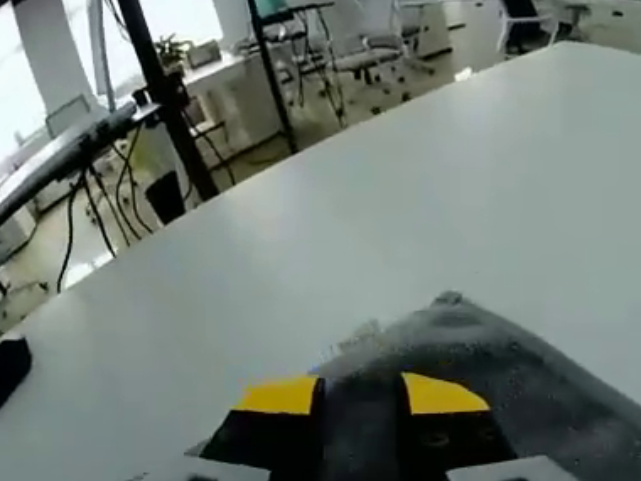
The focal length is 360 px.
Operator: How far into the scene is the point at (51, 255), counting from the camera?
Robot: 239.7 cm.
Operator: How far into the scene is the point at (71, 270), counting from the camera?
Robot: 207.2 cm.
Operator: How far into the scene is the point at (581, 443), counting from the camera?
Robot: 9.7 cm.
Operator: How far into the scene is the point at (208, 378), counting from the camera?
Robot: 18.9 cm.
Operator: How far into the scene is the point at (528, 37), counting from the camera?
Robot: 155.3 cm.
